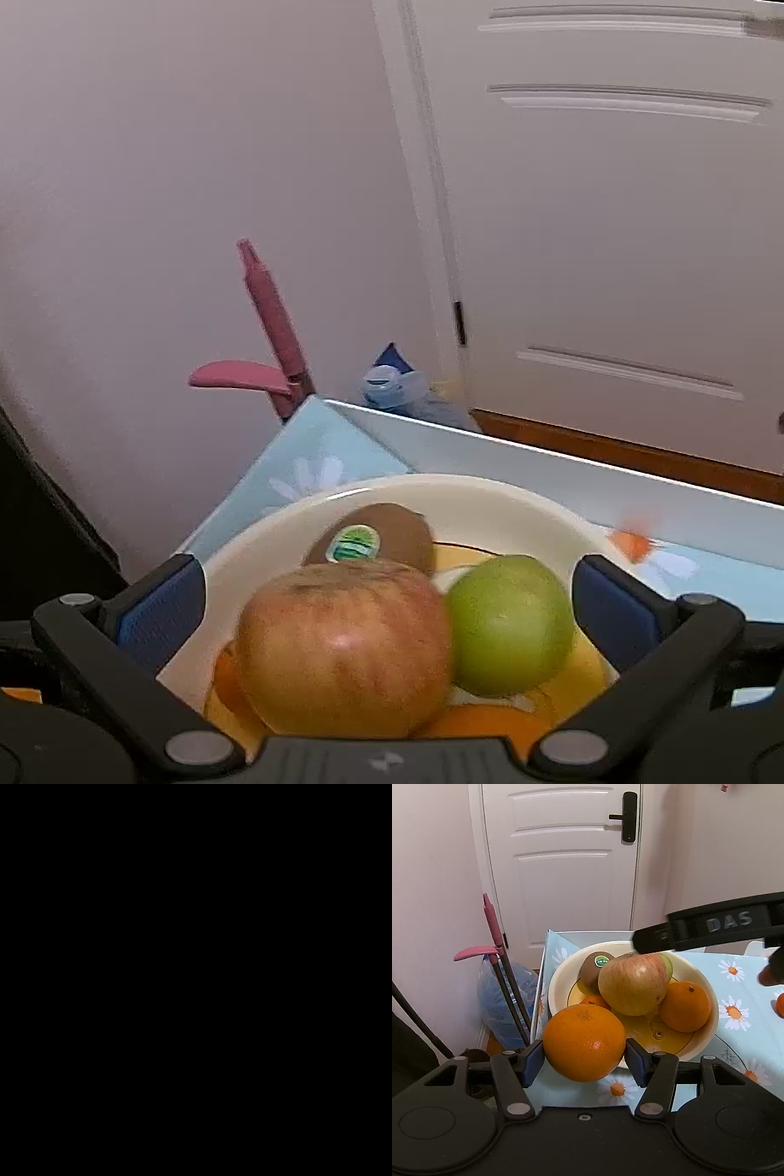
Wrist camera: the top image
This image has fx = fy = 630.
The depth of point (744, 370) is 43.7 inches.
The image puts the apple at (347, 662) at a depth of 6.7 inches.
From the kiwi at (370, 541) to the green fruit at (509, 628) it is 2.8 inches.
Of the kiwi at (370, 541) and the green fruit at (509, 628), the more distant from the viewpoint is the kiwi.
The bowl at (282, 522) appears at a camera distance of 11.2 inches.
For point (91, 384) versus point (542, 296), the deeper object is point (542, 296).
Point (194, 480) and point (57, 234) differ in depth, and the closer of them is point (57, 234).
